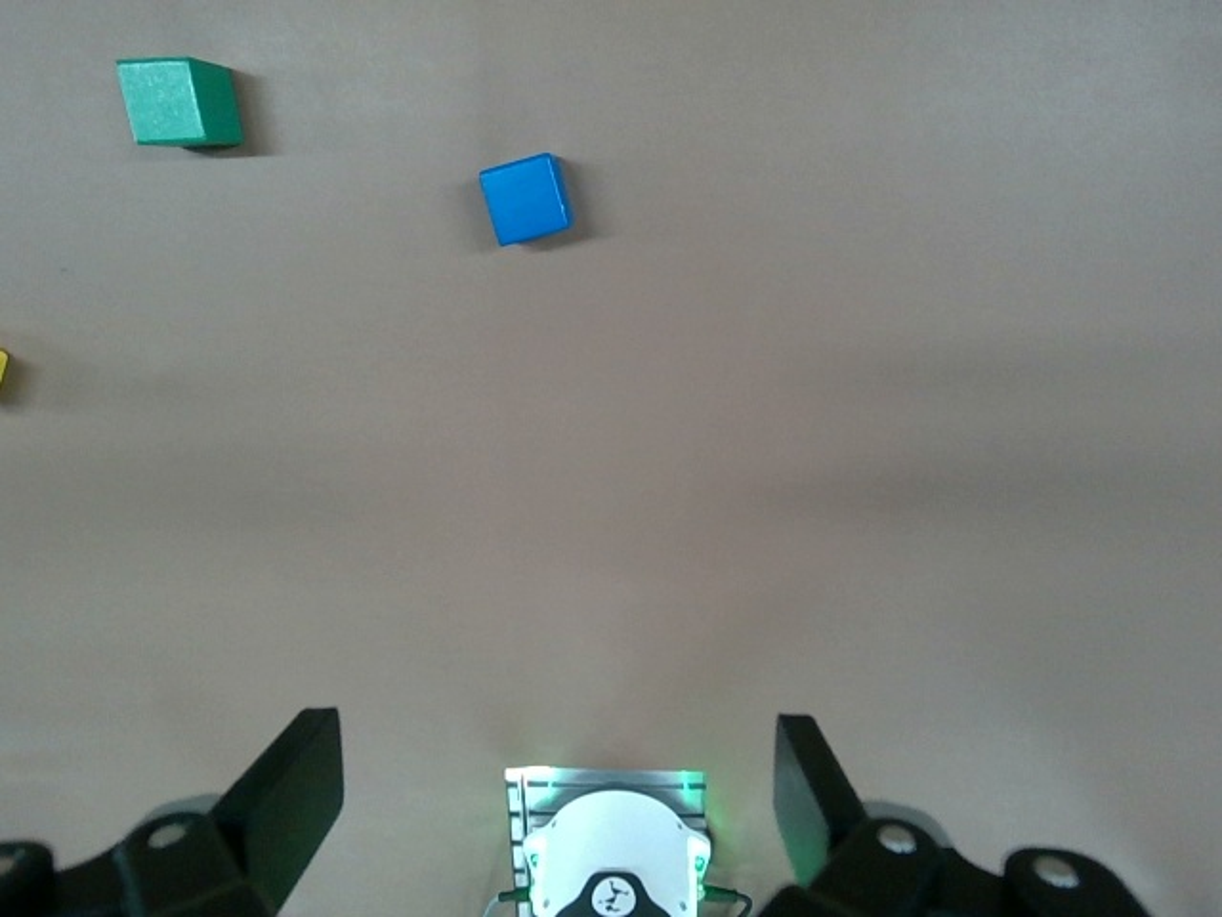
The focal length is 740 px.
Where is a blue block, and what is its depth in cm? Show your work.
Position in the image: (524, 191)
Edges: (516, 160), (538, 237)
Size in the image = √((538 - 516)² + (237 - 160)²) = 80 px
True size ≈ 5.0 cm
Depth = focal length × true size / size in the image = 740 × 5.0 / 80 = 46.2 cm
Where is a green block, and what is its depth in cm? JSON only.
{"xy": [180, 100], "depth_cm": 46.6}
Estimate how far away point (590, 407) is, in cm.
58.6
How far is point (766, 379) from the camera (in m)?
0.57
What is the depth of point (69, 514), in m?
0.63
